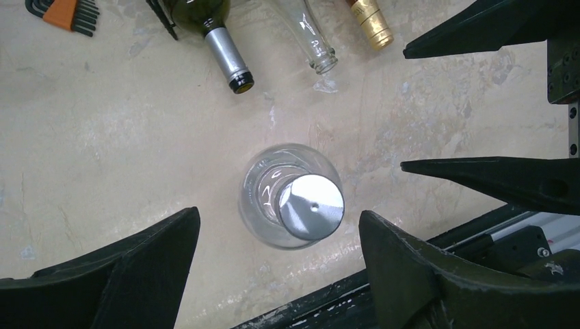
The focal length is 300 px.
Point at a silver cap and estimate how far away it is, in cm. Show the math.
Position in the image: (310, 201)
Opposite edges: (310, 174), (310, 240)
Size in pixels = 240 - 174 = 66 px
Real size: about 3.2 cm
Depth = focal length * real size / size in pixels = 300 * 3.2 / 66 = 14.5 cm
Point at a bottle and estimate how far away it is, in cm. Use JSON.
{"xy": [291, 205], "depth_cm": 14.3}
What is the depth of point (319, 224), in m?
0.144
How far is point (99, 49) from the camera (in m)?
0.365
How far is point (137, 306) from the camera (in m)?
0.088
